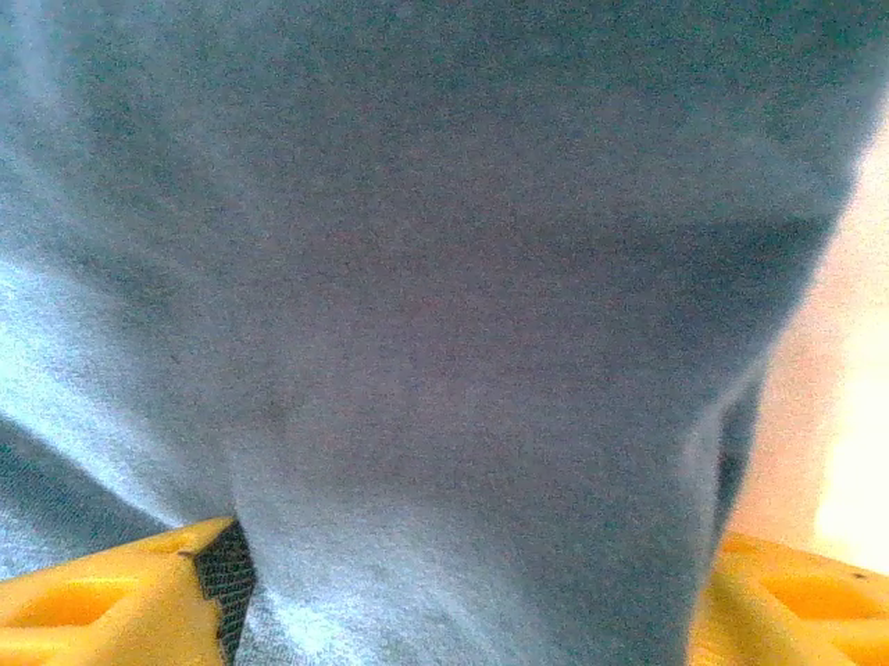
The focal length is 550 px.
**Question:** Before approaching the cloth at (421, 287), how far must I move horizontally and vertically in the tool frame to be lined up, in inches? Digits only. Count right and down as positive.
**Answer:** [-0.2, -1.7]

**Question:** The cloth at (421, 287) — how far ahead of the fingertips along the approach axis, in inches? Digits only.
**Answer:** 0.5

